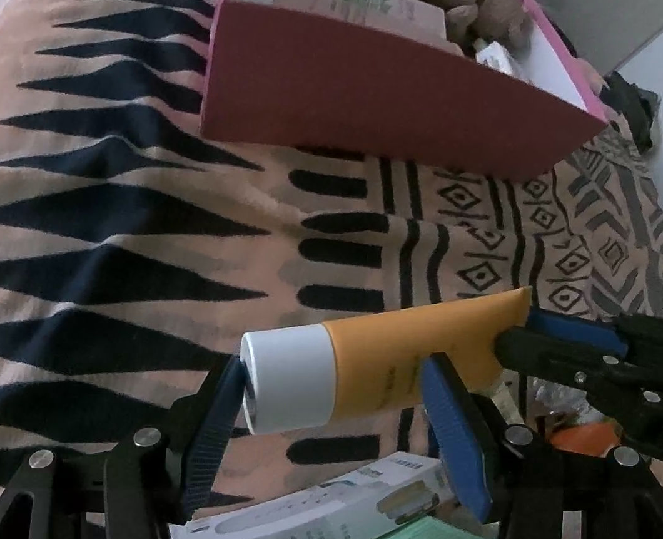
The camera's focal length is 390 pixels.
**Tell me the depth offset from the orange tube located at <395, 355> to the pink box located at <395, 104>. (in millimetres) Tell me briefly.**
Roughly 93 millimeters.

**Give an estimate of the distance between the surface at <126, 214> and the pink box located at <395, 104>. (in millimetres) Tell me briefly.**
Roughly 169 millimeters in a straight line.

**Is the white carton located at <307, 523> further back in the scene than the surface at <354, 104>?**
No

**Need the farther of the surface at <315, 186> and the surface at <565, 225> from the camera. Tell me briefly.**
The surface at <565, 225> is further.

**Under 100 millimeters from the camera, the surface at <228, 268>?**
No

